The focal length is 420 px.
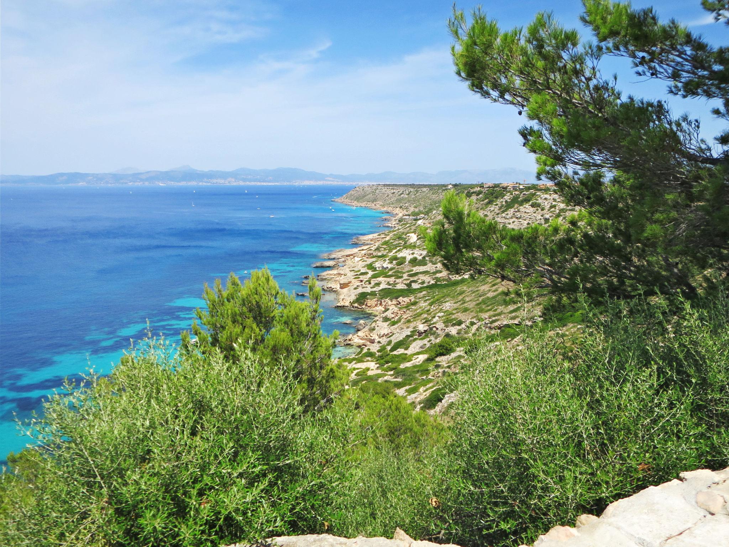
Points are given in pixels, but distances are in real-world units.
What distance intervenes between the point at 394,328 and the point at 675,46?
38.3m

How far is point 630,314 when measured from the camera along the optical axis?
8.47m

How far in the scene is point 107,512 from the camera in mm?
5676

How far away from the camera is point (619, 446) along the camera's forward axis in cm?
569

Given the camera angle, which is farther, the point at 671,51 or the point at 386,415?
the point at 386,415

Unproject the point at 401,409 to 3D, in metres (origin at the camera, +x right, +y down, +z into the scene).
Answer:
(1.39, 5.11, 16.03)

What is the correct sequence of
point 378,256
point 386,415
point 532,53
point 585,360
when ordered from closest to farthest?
point 585,360, point 532,53, point 386,415, point 378,256

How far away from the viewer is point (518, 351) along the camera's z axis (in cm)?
852

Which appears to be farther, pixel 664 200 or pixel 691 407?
pixel 664 200

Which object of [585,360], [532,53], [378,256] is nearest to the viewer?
[585,360]

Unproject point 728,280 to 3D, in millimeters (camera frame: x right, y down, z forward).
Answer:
(6816, 123, 7953)

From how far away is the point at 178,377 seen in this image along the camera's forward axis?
314 inches

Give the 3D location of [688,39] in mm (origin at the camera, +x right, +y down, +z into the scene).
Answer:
(6025, -4339, 7887)

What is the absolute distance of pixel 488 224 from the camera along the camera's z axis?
10.4m

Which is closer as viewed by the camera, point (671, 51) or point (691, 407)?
point (691, 407)

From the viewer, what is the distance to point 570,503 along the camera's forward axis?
5469 mm

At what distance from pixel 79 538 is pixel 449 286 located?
1903 inches

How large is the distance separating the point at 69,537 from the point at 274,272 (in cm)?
6790

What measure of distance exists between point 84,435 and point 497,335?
27.4 ft

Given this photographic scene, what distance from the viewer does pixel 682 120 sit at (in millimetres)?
8133

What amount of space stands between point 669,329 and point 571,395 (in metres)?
3.23

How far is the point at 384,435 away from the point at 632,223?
1035 cm

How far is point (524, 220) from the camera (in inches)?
2108
